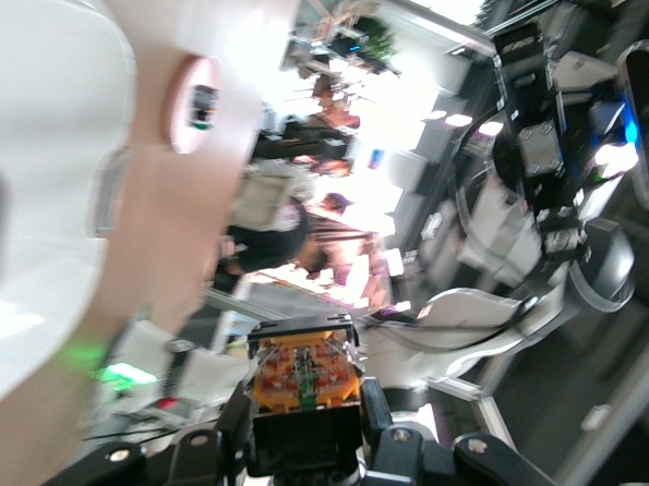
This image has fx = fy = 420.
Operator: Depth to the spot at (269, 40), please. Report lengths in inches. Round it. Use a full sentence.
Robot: The distance between the lens and the spot at (269, 40) is 48 in.
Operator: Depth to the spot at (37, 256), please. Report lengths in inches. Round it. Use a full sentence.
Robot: The distance between the lens and the spot at (37, 256) is 9 in.
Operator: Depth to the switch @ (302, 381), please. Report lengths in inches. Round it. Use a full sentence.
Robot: The distance between the lens and the switch @ (302, 381) is 6 in.
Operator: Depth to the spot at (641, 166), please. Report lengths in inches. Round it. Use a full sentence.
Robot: The distance between the lens and the spot at (641, 166) is 11 in.
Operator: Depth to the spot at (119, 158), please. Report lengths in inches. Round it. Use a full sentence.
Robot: The distance between the lens and the spot at (119, 158) is 11 in.
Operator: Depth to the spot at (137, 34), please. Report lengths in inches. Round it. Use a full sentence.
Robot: The distance between the lens and the spot at (137, 34) is 22 in.
